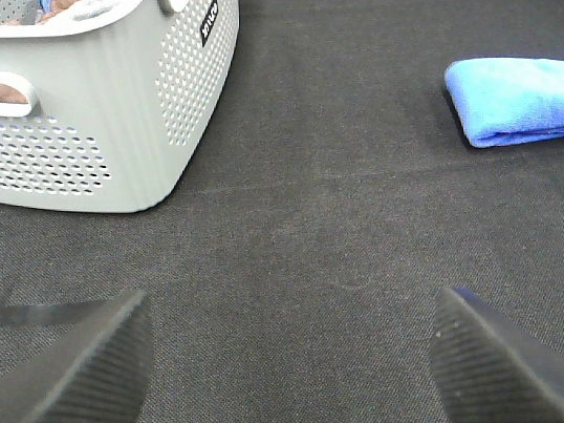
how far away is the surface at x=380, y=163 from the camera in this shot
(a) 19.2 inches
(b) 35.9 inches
(a) 19.2 inches
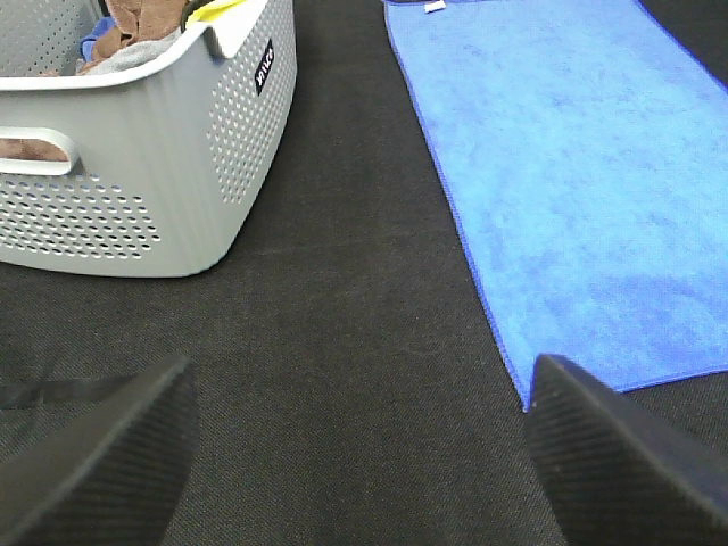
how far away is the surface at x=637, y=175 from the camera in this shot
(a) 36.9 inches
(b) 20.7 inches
(b) 20.7 inches
